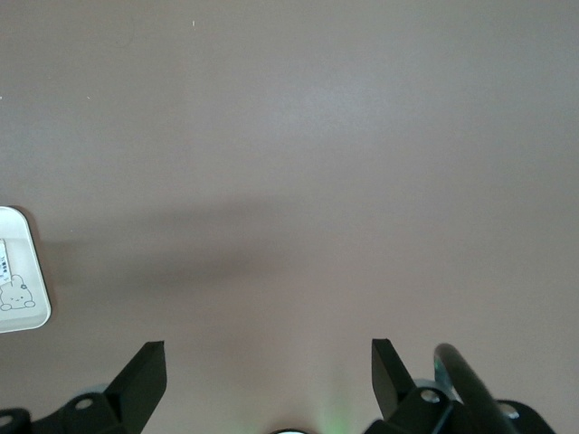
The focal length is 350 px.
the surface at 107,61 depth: 54.4 centimetres.
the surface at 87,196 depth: 58.3 centimetres.
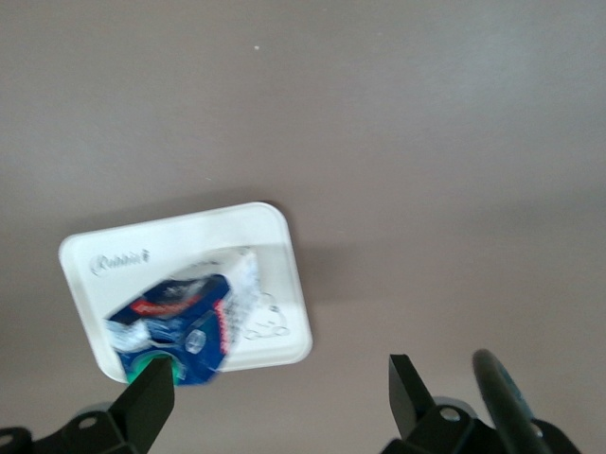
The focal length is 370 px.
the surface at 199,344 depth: 28.6 centimetres.
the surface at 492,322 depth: 45.6 centimetres.
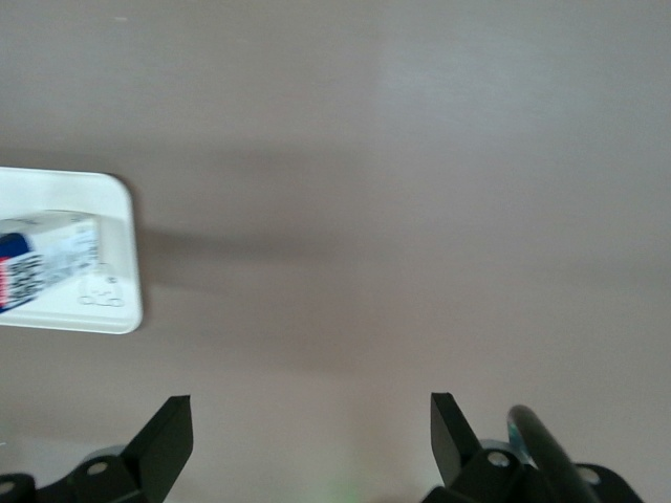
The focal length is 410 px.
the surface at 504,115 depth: 44.6 centimetres.
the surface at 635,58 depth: 42.0 centimetres.
